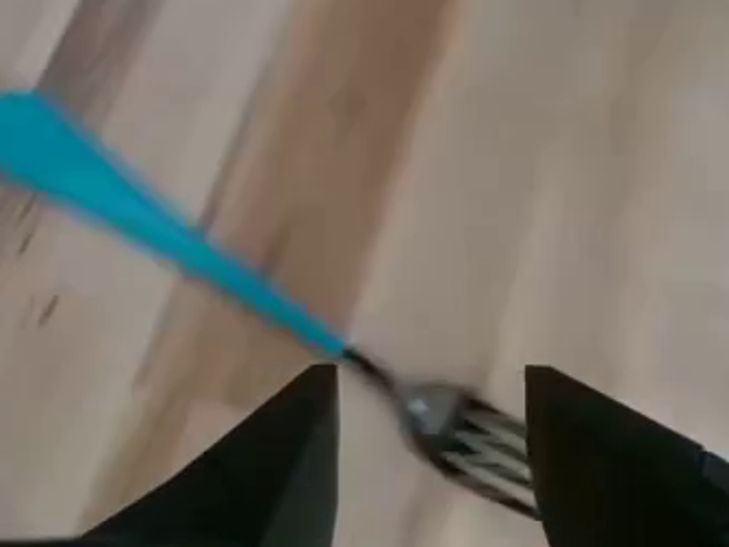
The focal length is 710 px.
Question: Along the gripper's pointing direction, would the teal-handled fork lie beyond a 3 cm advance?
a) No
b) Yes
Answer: b) Yes

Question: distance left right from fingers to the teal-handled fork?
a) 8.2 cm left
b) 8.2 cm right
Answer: a) 8.2 cm left

